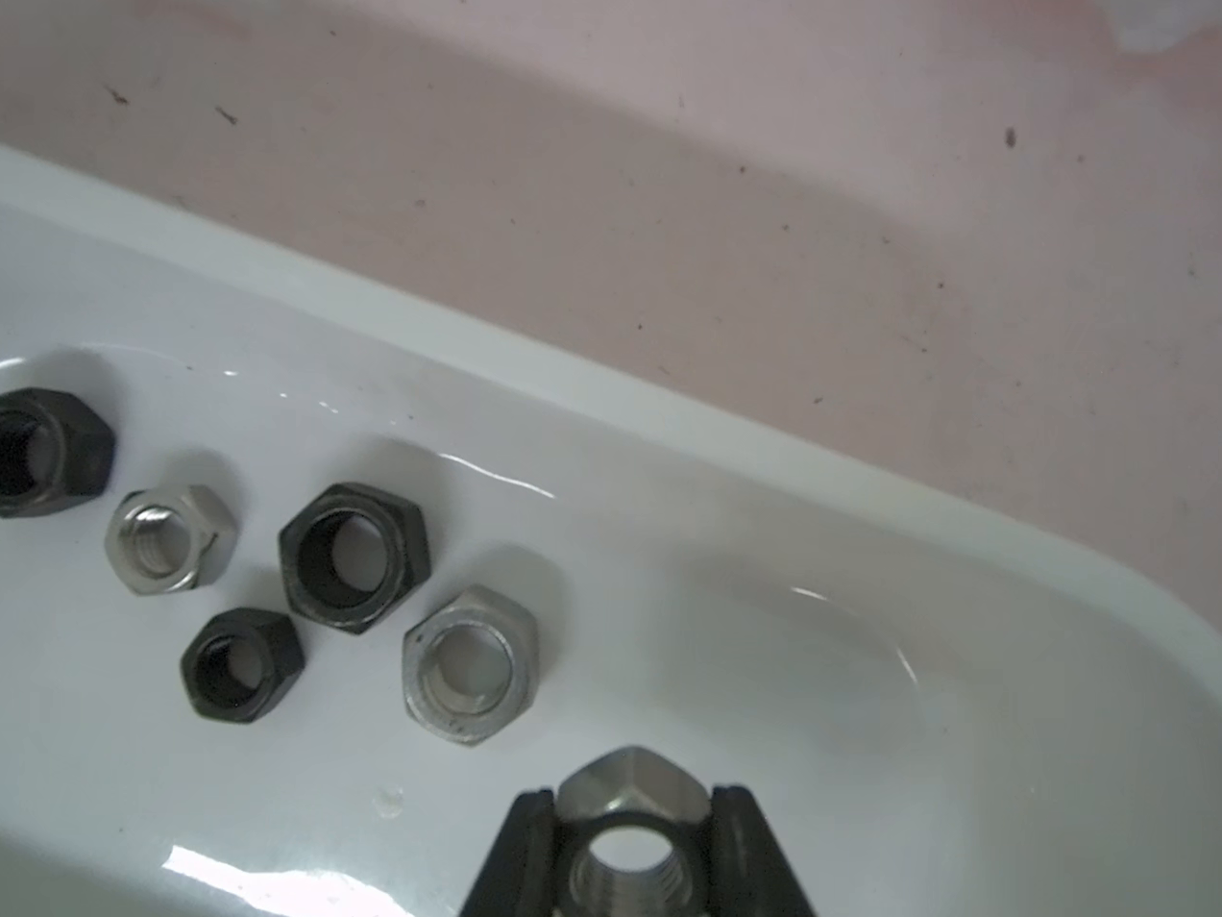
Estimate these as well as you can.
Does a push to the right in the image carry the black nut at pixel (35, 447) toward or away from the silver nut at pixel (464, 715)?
toward

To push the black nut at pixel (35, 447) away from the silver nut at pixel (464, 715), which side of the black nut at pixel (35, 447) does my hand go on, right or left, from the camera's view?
right

